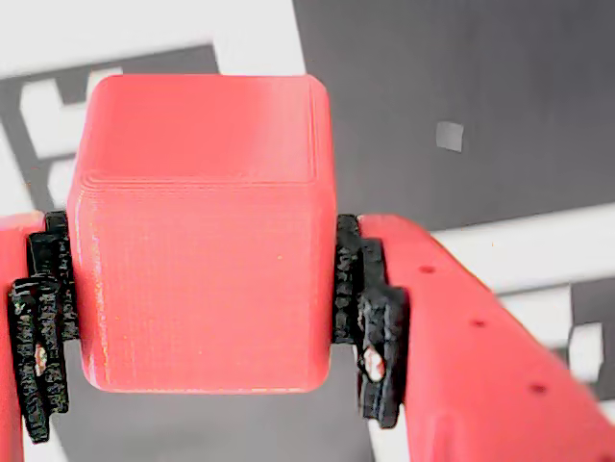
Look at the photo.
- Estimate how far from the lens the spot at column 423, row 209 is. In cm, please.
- Looks like 9.2 centimeters.
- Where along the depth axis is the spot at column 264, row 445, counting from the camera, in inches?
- Around 4.5 inches.
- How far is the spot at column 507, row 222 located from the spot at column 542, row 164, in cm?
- Just about 1.0 centimeters.
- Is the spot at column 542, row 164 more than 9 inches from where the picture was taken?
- no
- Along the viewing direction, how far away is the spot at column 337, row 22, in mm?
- It's about 77 millimeters away.
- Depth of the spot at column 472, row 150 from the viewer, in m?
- I'd say 0.087 meters.
